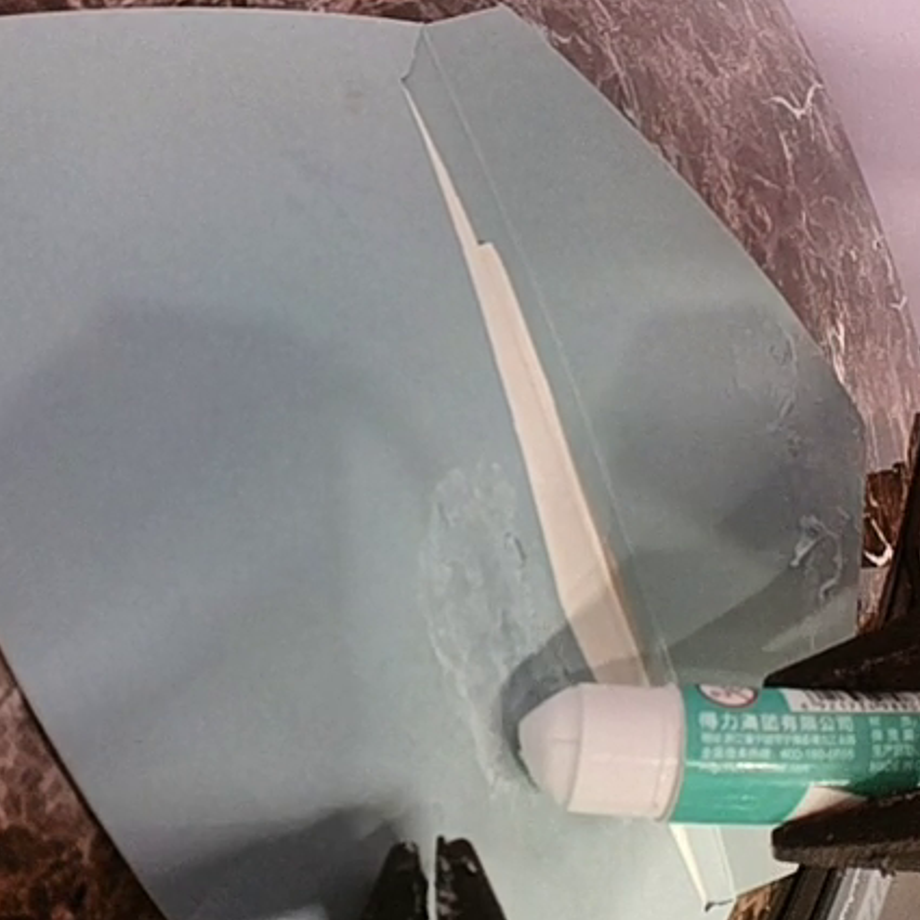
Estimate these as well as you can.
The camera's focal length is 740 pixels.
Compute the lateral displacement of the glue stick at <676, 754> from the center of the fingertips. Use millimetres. About 36 millimetres right, I think.
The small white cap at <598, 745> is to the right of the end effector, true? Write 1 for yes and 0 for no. 1
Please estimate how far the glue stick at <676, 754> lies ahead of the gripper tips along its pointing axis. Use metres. Roughly 0.012 metres ahead of the tips.
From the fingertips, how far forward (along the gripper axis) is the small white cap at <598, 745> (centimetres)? Roughly 1.5 centimetres ahead of the tips.
